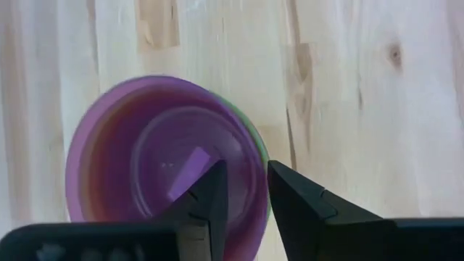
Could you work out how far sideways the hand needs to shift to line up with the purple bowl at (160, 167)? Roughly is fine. 2 in left
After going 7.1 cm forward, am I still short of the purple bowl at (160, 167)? nope
